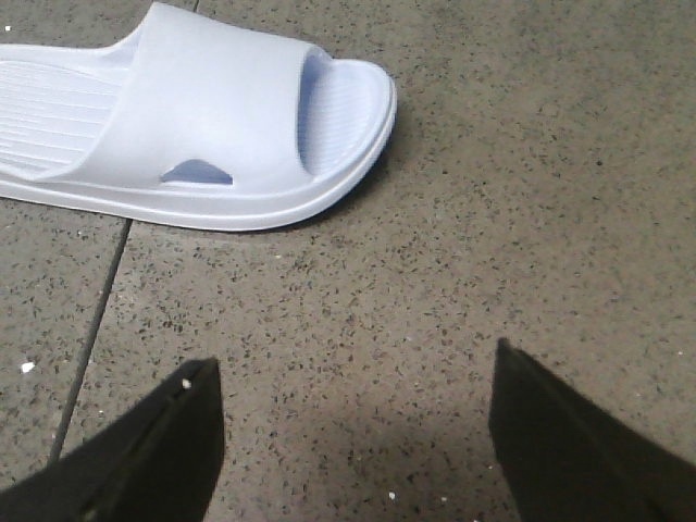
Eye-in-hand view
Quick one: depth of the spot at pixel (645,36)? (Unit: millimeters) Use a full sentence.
The spot at pixel (645,36) sits 340mm from the camera.
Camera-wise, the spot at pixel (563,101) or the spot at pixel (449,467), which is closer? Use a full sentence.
Checking the spot at pixel (563,101) against the spot at pixel (449,467), the one with less depth is the spot at pixel (449,467).
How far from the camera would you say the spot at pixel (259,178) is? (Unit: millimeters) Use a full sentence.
Along the camera's viewing axis, the spot at pixel (259,178) is 240mm out.
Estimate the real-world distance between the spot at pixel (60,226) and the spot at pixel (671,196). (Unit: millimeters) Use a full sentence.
The distance from the spot at pixel (60,226) to the spot at pixel (671,196) is 303mm.
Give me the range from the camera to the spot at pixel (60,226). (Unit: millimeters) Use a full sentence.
The distance from the camera to the spot at pixel (60,226) comes out to 259mm.
